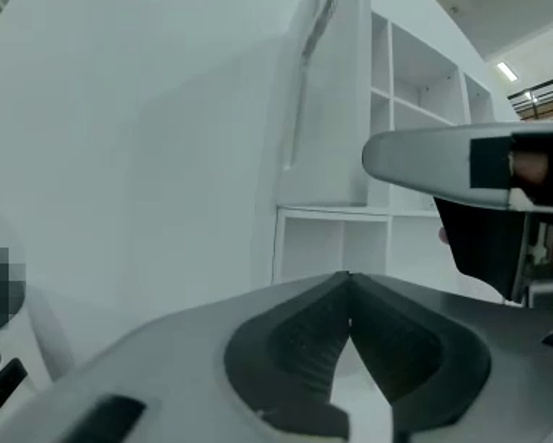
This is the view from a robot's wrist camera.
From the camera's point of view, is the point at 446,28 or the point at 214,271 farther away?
point at 446,28
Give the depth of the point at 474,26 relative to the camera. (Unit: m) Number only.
2.037
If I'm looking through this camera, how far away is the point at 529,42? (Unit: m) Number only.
1.402
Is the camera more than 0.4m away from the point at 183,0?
yes
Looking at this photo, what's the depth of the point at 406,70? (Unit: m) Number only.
0.656
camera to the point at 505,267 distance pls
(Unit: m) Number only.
0.084
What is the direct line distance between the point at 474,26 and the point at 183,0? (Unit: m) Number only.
5.416
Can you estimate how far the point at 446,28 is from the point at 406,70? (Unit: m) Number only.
0.999
